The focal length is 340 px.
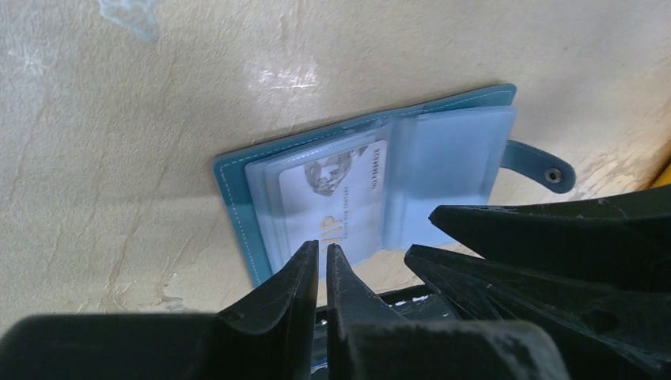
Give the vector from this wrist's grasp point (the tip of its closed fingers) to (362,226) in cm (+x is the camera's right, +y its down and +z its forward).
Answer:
(2.0, -0.5, 4.2)

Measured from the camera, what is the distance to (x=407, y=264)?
0.17 metres

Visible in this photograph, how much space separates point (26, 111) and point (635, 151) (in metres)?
0.43

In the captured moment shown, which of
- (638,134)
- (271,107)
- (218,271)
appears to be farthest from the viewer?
(638,134)

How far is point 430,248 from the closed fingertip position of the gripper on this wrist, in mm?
50

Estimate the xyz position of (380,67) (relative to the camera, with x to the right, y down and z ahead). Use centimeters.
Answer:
(1.7, -5.4, 14.6)

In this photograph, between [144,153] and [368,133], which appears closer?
[144,153]

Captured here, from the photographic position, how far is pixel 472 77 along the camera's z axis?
172mm

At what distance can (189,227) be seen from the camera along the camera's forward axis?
156 mm

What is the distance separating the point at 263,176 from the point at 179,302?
0.10 meters

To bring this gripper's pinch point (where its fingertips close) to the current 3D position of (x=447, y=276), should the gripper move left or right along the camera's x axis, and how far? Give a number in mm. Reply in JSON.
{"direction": "right", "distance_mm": 55}

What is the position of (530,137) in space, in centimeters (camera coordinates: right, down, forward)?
(12.8, -3.8, 22.8)

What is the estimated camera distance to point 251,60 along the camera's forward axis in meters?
0.12

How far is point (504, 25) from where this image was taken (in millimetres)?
160

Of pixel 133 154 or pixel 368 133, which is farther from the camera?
pixel 368 133

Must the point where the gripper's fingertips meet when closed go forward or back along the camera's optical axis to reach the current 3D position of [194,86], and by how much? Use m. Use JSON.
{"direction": "back", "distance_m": 0.029}

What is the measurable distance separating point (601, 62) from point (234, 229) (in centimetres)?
24.0

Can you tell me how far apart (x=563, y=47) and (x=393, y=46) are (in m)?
0.11

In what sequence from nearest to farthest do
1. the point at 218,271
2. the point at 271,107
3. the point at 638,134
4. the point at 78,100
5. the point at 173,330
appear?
the point at 173,330 < the point at 78,100 < the point at 271,107 < the point at 218,271 < the point at 638,134

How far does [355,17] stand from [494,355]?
0.13 m

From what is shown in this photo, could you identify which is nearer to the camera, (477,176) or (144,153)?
(144,153)

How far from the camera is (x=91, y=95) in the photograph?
10.8cm

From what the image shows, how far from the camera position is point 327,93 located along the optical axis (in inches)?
5.62

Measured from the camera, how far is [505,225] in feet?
0.52

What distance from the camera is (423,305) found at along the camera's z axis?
320 millimetres

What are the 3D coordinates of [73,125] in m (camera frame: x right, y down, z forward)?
(-0.088, -0.022, 0.111)

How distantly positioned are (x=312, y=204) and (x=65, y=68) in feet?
0.33
